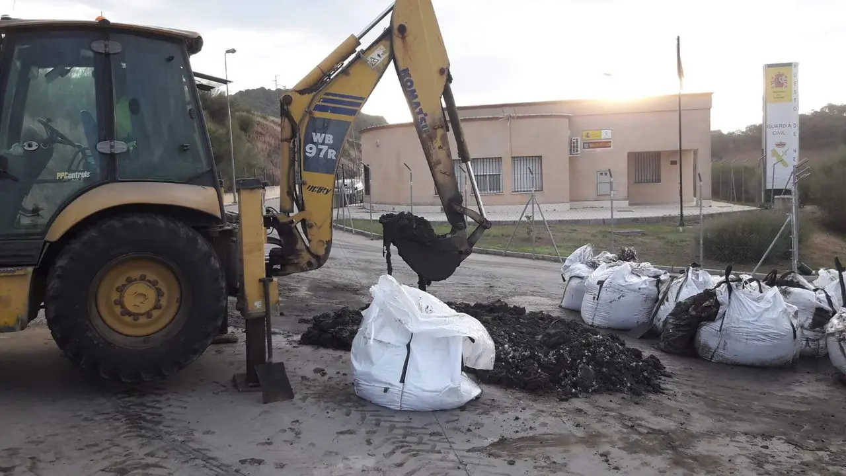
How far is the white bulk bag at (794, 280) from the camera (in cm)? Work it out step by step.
Endpoints: (777, 279), (815, 287)
Real span: about 42.5 cm
Span in the image = sqrt((815 - 777)^2 + (287 - 279)^2) = 39 px
Focal length: about 690 px
Depth = focal length * real span / span in the image = 690 * 42.5 / 39 = 751.9 cm
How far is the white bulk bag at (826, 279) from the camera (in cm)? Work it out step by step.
Endpoints: (813, 280), (837, 280)
Real span: about 27.0 cm
Span in the image = 837 - 813 = 24 px
Depth = focal length * real span / span in the image = 690 * 27.0 / 24 = 776.2 cm
